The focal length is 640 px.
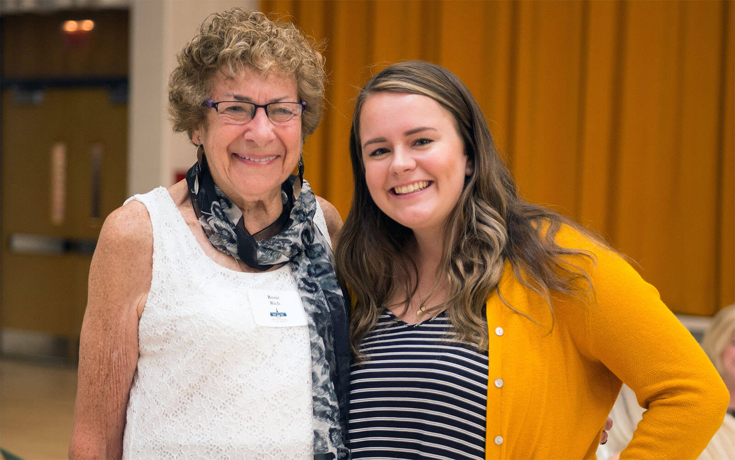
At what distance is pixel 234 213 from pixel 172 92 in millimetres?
372

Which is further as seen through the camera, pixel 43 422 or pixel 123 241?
pixel 43 422

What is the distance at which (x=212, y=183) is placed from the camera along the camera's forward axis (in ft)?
5.75

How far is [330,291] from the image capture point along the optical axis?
5.92ft

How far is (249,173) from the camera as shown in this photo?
170 cm

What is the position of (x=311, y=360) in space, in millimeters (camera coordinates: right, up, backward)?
(-147, -342, -1664)

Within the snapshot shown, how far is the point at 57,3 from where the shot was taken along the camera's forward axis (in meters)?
5.51

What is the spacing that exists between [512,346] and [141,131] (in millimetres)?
3857

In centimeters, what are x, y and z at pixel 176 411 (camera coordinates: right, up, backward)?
(-47, -45, -157)

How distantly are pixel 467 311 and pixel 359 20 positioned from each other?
364cm

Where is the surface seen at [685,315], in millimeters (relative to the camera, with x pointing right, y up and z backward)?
(2071, -555, -4137)

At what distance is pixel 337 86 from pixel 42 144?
10.2 ft

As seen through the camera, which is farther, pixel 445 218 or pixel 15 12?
pixel 15 12

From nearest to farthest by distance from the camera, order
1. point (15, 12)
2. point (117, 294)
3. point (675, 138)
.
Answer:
point (117, 294), point (675, 138), point (15, 12)

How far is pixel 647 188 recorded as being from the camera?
416 cm

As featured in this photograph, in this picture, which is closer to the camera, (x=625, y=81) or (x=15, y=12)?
(x=625, y=81)

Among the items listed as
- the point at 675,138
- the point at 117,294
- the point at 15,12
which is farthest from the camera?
the point at 15,12

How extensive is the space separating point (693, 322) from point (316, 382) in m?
3.27

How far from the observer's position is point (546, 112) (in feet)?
14.3

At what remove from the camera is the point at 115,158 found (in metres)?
5.75

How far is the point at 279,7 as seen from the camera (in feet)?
16.3

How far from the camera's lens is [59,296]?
6.05m

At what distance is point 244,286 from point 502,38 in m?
3.36
